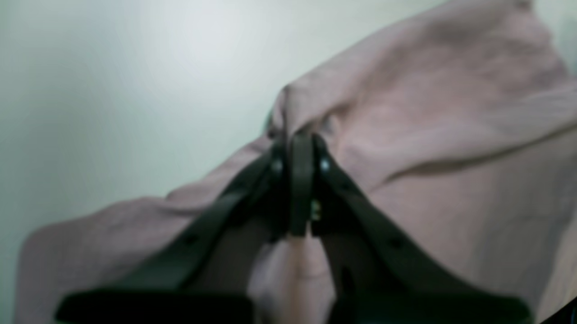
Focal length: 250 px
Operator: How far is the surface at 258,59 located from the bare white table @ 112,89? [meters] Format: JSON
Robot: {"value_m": 0.07}
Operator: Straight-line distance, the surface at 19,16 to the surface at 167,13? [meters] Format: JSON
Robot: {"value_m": 0.06}
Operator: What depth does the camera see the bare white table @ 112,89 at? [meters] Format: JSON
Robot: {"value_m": 0.11}
